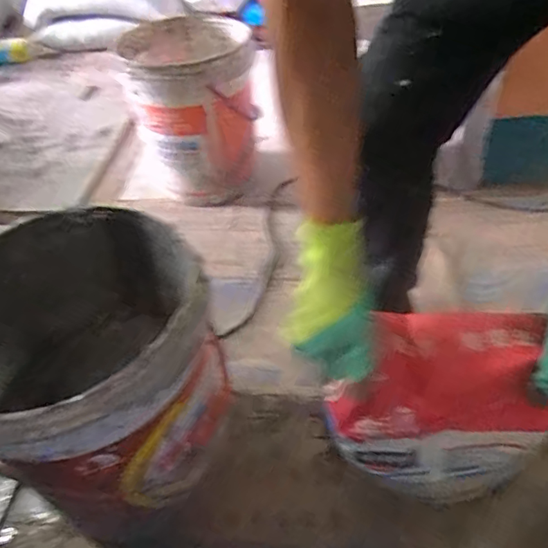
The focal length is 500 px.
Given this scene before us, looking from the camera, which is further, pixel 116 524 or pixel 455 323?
pixel 116 524

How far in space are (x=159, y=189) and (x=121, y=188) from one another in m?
0.095

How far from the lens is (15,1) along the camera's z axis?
6.484ft

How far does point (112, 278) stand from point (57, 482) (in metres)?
0.313

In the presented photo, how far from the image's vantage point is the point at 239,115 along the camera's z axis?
1.115m

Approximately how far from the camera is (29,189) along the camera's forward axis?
1.315 metres

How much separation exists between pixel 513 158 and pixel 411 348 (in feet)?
2.512

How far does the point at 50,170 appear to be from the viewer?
135.6 cm

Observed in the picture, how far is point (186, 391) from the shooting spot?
0.571m

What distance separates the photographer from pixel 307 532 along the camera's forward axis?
66.7 cm

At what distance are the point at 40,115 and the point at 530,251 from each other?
140.5 cm

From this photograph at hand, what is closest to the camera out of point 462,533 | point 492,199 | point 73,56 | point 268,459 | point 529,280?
point 462,533

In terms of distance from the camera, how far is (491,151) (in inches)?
43.02

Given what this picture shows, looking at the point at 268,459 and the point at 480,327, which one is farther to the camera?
the point at 268,459

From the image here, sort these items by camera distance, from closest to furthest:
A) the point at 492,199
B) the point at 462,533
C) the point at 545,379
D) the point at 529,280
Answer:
the point at 545,379 < the point at 462,533 < the point at 529,280 < the point at 492,199

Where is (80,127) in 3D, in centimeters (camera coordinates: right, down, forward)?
(-55.8, -42.7, 145.9)

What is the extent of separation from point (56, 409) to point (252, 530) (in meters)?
0.363

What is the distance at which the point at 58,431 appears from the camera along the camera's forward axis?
1.506 feet

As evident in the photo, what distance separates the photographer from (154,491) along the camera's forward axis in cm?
61.6

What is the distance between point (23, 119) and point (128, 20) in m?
0.801

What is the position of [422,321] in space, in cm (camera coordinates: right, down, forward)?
(16.5, 5.2, 53.9)

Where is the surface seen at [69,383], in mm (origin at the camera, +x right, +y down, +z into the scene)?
(-293, 157, 737)
